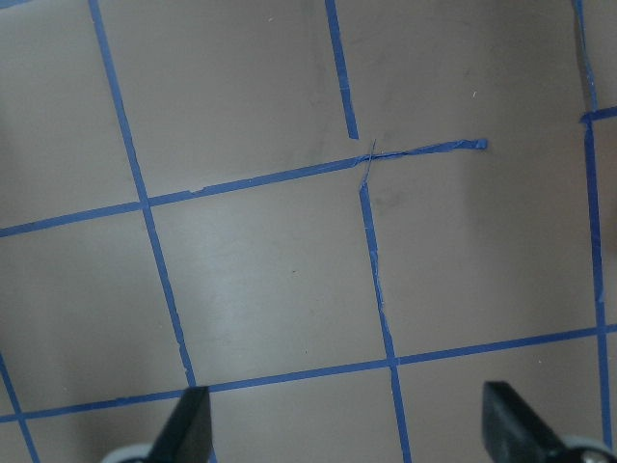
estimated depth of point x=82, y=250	0.53 m
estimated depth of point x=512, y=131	0.47 m
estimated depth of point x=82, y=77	0.48 m
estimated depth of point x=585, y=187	0.48 m
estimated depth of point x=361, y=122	0.48 m
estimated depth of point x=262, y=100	0.48 m
